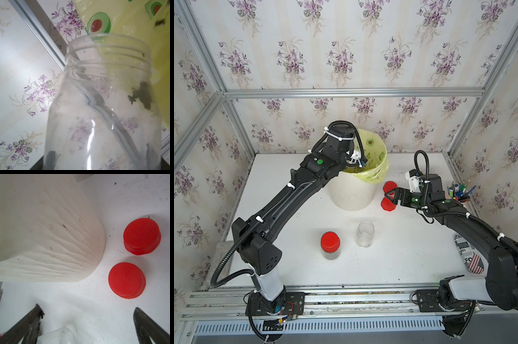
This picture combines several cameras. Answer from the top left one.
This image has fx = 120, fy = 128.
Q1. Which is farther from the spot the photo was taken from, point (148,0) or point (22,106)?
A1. point (22,106)

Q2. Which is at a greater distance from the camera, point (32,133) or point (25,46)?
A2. point (32,133)

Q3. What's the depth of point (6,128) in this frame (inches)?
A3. around 17.4 in

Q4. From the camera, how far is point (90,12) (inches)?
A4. around 7.5 in

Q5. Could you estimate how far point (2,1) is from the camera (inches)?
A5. around 14.3 in

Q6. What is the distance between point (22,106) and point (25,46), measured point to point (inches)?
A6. around 7.3 in

